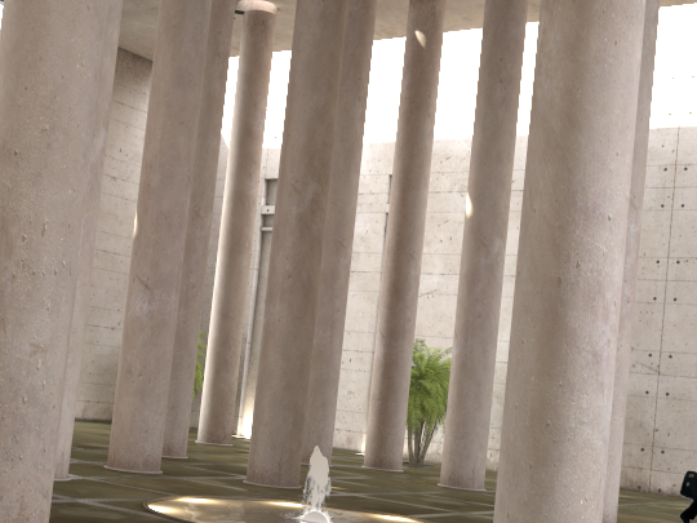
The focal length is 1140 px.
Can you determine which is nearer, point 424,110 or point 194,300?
point 194,300

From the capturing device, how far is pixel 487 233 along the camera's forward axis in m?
21.1

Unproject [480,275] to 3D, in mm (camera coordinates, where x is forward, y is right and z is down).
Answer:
(21019, 2390, 266)

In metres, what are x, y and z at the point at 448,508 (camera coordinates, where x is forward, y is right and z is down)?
(16.48, 1.44, 3.55)

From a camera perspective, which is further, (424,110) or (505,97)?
(424,110)

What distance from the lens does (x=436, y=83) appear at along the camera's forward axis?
80.8 ft

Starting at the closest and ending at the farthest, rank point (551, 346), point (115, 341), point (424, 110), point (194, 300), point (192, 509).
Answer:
1. point (551, 346)
2. point (192, 509)
3. point (194, 300)
4. point (424, 110)
5. point (115, 341)

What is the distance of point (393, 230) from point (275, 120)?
9896mm

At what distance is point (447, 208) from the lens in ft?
96.7

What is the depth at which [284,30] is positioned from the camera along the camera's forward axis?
96.4ft

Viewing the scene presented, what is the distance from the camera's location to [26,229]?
27.0 ft

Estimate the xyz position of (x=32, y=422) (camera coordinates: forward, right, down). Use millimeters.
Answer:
(8179, -2301, 1176)

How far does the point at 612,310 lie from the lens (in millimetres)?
8672

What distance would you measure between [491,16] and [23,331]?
50.1ft

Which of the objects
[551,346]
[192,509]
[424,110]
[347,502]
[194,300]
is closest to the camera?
[551,346]

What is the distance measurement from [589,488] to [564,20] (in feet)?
11.5

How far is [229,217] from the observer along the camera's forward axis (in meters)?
26.8

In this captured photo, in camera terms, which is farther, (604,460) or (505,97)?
(505,97)

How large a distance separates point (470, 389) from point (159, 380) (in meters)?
6.37

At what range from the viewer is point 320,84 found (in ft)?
57.1

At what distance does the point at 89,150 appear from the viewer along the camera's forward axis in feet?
28.5

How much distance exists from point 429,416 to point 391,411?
290cm

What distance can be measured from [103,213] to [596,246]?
2470cm
